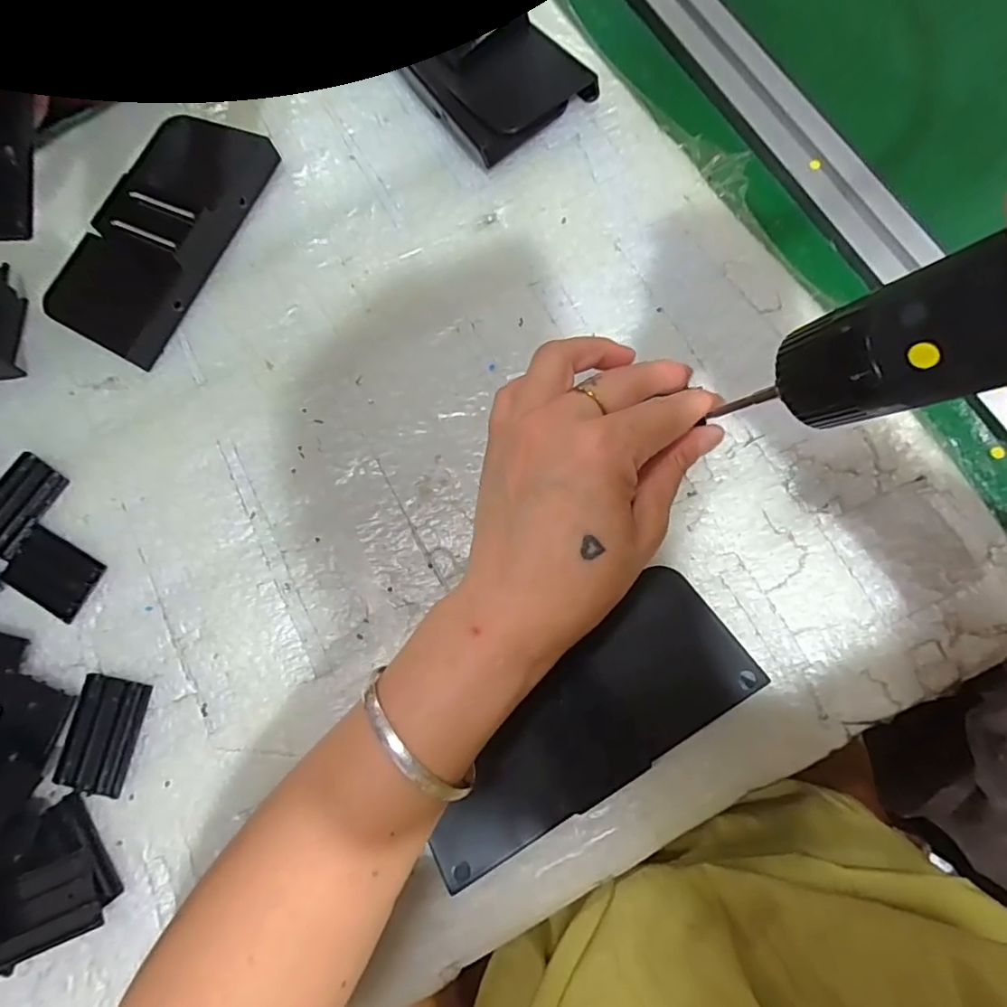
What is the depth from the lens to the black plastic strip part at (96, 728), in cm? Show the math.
Edges: (122, 678), (85, 795)
True size across the line of sight ≈ 6.2 cm
Size in the image = sqrt((122 - 85)^2 + (795 - 678)^2) = 123 px
Focal length ≈ 560 px
Distance from the camera = focal length * true size / size in the image = 560 * 6.2 / 123 = 28.2 cm
